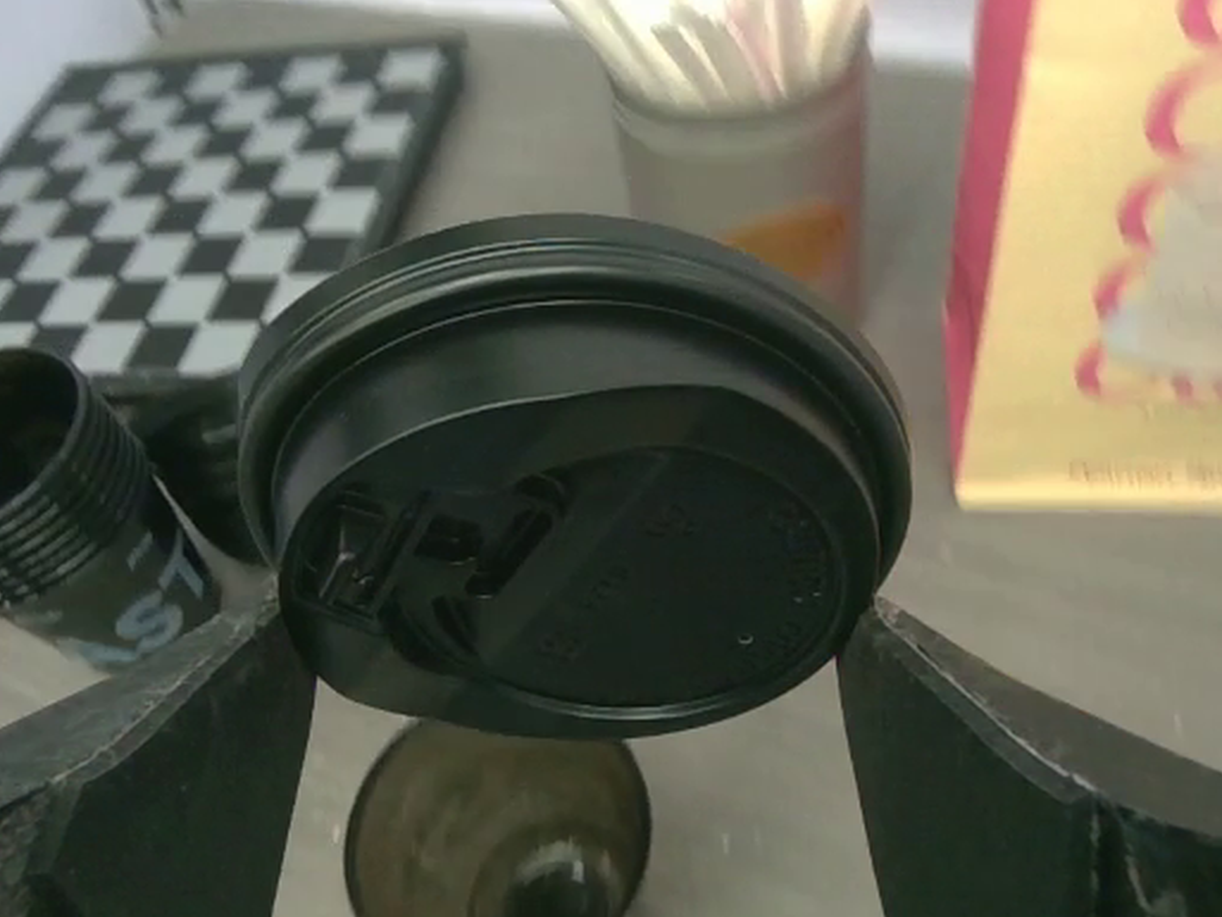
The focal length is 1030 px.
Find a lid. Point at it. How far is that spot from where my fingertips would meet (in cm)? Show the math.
Where the fingertips would meet: at (578, 619), depth ~ 14.9 cm
Lid: at (572, 432), depth ~ 10.8 cm
Forward = object depth - fingertip depth = 10.8 - 14.9 = -4.1 cm
Right of the fingertips ~ 0.0 cm
Down from the fingertips ~ -2.5 cm
Straight-line distance = sqrt(forward**2 + right**2 + down**2) = sqrt((-4.1)**2 + 0.0**2 + (-2.5)**2) = 4.8 cm
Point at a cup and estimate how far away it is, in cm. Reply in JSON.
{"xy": [27, 553], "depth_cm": 35.4}
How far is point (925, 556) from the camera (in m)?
0.422
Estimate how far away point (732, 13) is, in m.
0.332
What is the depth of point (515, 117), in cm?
65.3
